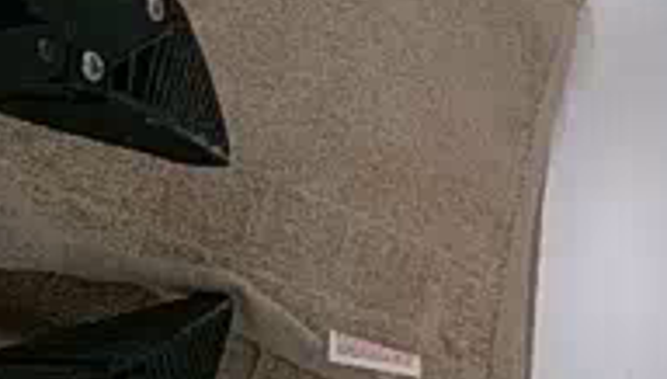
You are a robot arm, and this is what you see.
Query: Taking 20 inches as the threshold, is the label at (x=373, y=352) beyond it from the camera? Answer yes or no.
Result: no
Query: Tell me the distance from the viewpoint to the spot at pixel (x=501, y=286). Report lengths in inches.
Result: 10.2
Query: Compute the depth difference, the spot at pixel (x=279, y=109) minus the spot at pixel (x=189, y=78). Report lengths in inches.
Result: 3.3
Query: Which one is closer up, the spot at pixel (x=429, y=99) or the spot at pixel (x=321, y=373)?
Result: spot at pixel (x=321, y=373)
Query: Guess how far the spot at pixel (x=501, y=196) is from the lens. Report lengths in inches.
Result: 10.9
